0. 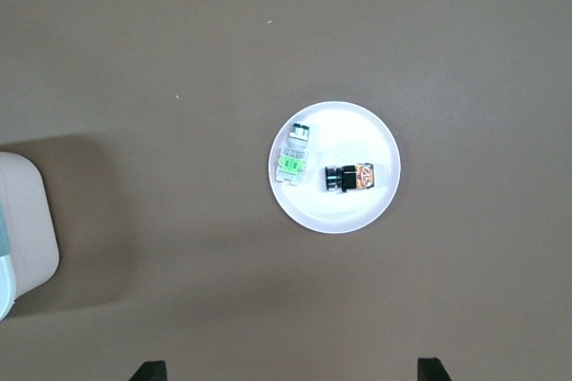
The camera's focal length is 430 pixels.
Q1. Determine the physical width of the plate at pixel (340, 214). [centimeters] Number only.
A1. 18.7

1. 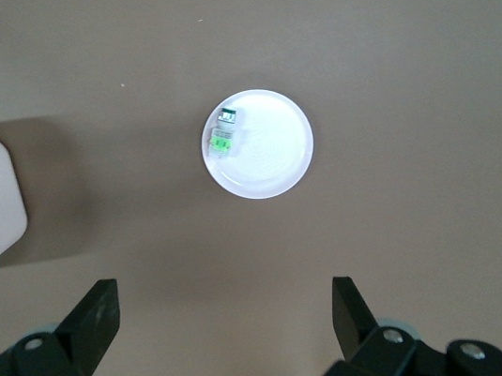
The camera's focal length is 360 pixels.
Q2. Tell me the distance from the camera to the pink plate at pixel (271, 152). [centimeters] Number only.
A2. 62.4

